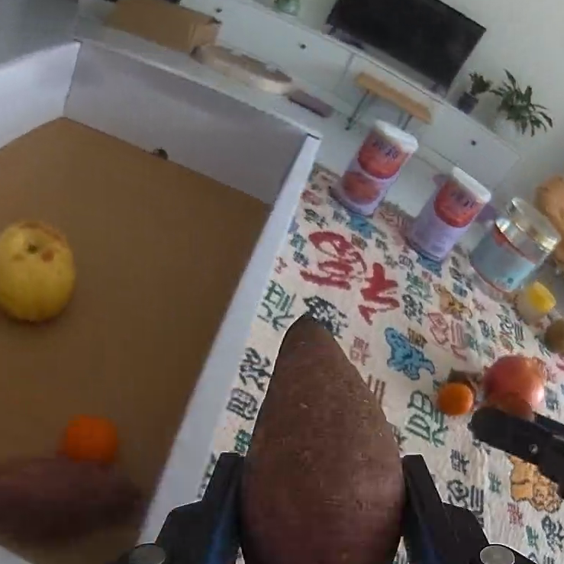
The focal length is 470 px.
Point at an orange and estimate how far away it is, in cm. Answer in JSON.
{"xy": [88, 438], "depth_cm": 23.3}
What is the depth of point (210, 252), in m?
0.419
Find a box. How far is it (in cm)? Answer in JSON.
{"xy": [140, 14], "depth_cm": 214.0}
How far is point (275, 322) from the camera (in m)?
0.404
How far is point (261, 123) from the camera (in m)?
0.455
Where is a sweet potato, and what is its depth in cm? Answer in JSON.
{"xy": [322, 500], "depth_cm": 9.3}
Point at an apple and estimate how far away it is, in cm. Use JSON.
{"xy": [29, 255], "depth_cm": 25.5}
